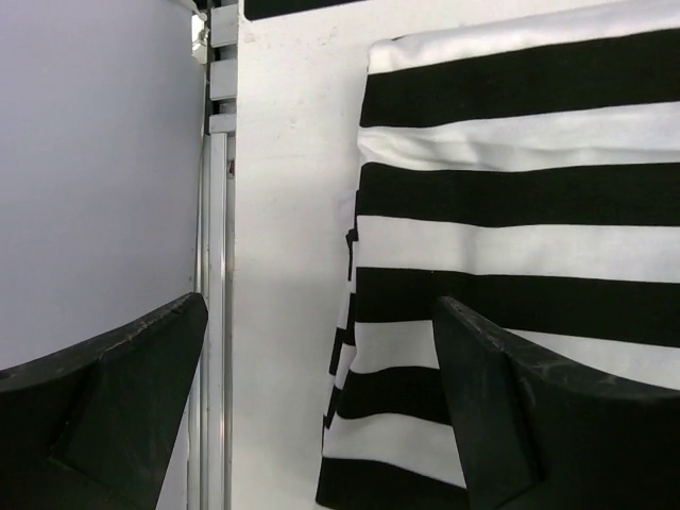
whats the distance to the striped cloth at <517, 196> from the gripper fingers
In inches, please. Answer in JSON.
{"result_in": 3.2}
